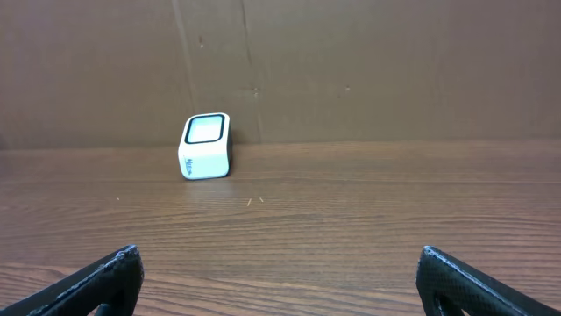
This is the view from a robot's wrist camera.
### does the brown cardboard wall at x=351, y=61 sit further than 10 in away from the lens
yes

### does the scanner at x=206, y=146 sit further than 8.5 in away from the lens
yes

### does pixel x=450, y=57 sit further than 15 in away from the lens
yes

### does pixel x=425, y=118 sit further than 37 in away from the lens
no

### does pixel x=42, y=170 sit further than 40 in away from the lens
no

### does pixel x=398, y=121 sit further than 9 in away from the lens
yes

